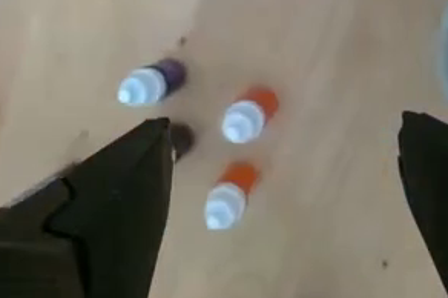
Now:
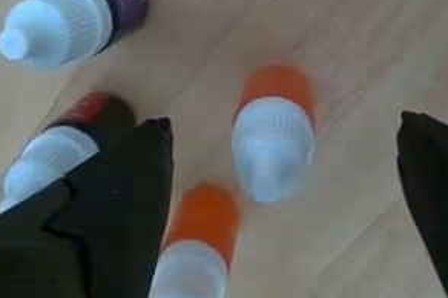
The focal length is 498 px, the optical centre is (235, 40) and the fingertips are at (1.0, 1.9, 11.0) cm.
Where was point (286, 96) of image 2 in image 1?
[251, 96]
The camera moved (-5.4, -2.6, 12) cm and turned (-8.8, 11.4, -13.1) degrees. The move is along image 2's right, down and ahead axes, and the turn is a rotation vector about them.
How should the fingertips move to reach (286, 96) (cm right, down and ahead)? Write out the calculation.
Match in image 1: (251, 96)
Lens distortion: small
Without the rotation = (251, 96) rotated by (8.8, -11.4, 13.1) degrees = (147, 11)
Shift in x = 147 - 286 = -139 px
Pixels from centre = 147 - 235 = -88 px
Depth = (focal length * move right - pixels from centre * move ahead) / shift = (498 * (-5.4) - (-88) * 12) / (-139) = (-2689.2 - (-1056)) / (-139) = -1633.2 / (-139) = 11.7 cm
Right of the camera = (x - centre x) * depth / focal length = (286 - 235) * 11.7 / 498 = 1.2 cm
Down from the camera = (y - centre y) * depth / focal length = (96 - 40) * 11.7 / 498 = 1.3 cm
From the fingertips = (right, down, depth) - fingertips = (1.2, 1.3, 11.7) - (1.0, 1.9, 11.0) = (0.2, -0.6, 0.7) cm
If I closed now, would that point be between the fingertips? maybe
